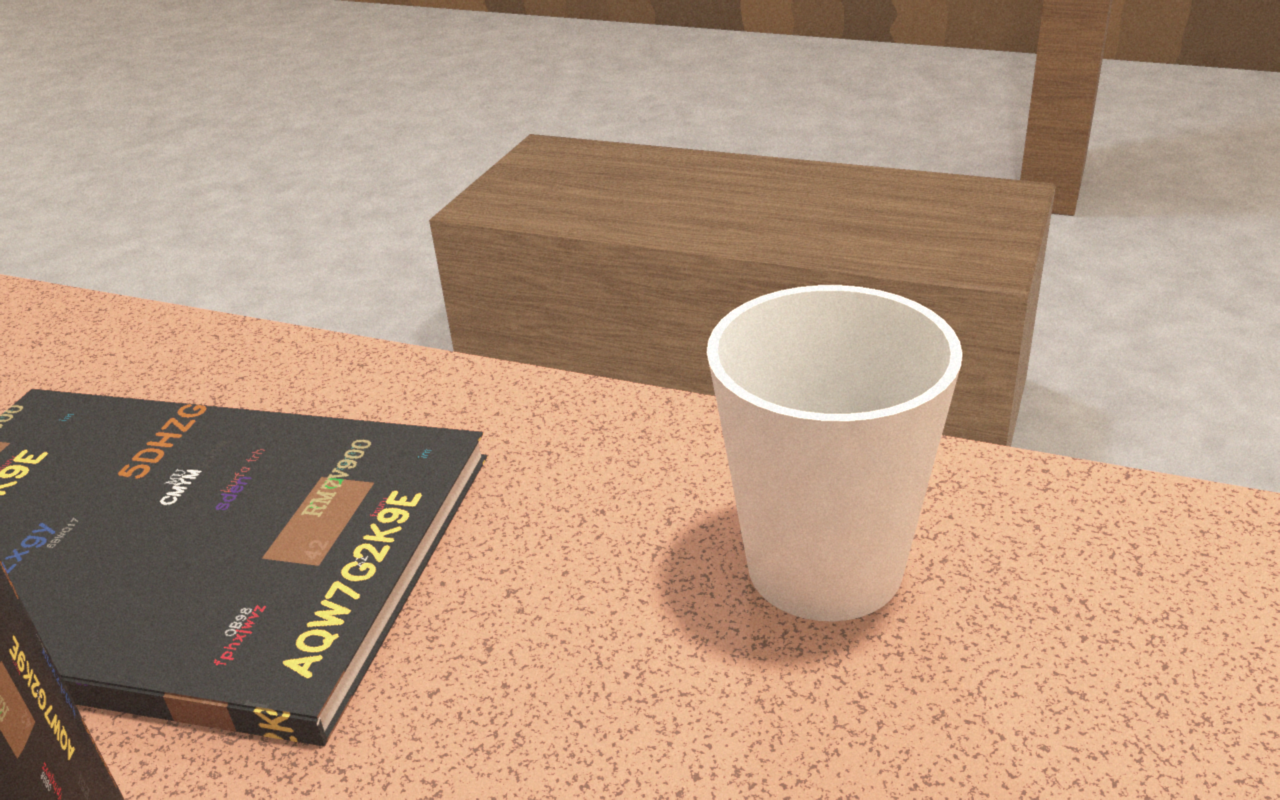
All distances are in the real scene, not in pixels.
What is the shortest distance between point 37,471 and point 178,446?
51mm

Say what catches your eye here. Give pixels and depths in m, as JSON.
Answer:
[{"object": "cup", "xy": [831, 470], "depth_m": 0.312}]

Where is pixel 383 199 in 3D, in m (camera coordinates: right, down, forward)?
(-0.545, -0.426, 2.437)

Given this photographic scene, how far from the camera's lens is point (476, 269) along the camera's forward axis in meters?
1.615

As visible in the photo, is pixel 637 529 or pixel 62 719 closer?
pixel 62 719

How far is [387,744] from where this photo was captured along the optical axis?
329 mm

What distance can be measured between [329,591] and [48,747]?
0.163m

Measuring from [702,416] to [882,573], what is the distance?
0.403ft

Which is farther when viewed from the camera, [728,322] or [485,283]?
[485,283]

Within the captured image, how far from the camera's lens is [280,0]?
3796 millimetres

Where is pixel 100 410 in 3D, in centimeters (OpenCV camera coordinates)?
(-21.6, 0.4, 46.0)

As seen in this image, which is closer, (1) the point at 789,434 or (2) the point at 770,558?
(1) the point at 789,434

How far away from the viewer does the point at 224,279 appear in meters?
2.183

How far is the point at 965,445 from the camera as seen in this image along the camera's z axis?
1.391 ft

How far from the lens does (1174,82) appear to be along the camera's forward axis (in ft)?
8.808

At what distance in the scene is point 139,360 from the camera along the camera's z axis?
0.513 meters

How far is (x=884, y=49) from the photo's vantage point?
3007 mm

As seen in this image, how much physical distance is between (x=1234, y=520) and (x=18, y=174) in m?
2.896
